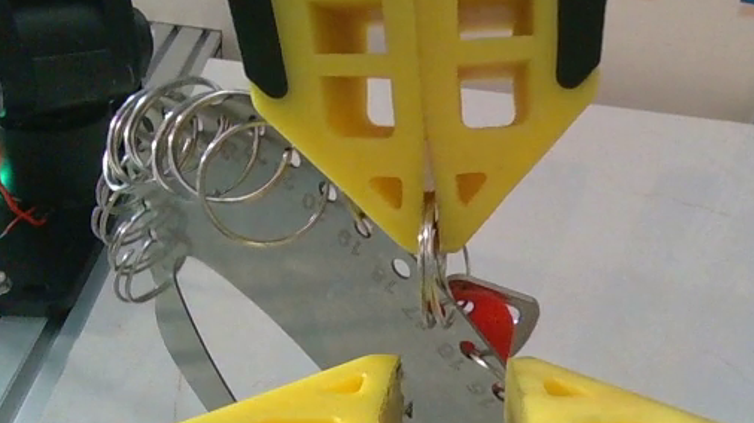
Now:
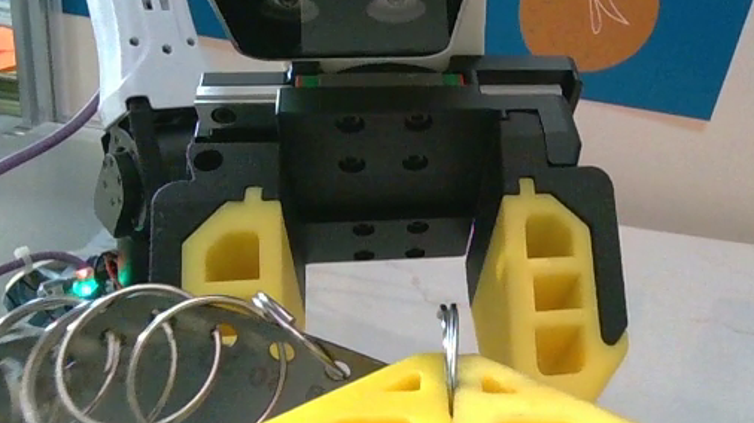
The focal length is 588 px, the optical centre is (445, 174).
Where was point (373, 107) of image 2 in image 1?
moved
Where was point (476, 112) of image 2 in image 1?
moved
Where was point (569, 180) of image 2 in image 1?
moved
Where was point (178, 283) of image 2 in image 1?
moved
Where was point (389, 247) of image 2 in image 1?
moved
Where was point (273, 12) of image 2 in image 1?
moved
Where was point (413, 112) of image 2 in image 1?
moved
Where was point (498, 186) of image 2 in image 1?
moved
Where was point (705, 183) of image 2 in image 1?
[654, 55]
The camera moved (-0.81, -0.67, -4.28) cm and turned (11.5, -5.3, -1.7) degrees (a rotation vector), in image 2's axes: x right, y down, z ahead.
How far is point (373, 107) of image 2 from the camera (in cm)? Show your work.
Match in image 1: it moved, so can't triangulate
Depth by eye ≈ 13.6 cm
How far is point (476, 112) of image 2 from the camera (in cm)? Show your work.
Match in image 1: it moved, so can't triangulate
Depth by eye ≈ 13.9 cm
